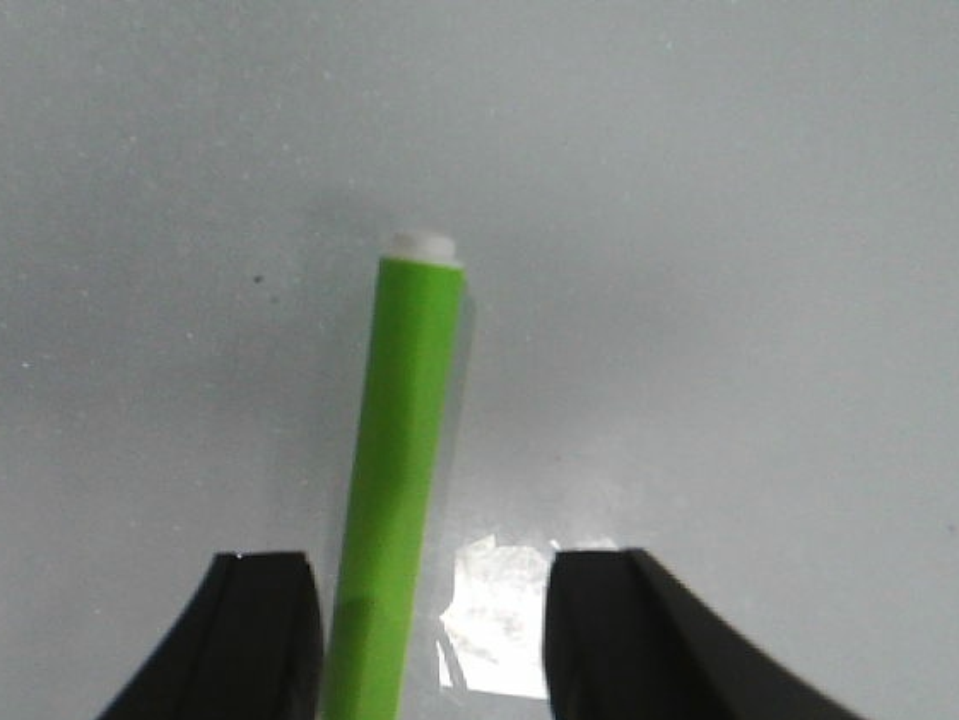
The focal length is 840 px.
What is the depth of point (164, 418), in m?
0.165
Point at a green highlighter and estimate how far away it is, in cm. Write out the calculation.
Position in the image: (419, 289)
Opposite edges: (348, 521), (422, 531)
Apparent size = √((422 − 348)² + (531 − 521)²) = 75 px
Real size ≈ 1.4 cm
Distance = focal length × real size / apparent size = 840 × 1.4 / 75 = 15.7 cm
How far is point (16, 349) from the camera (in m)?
0.162
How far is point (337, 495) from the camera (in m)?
0.168
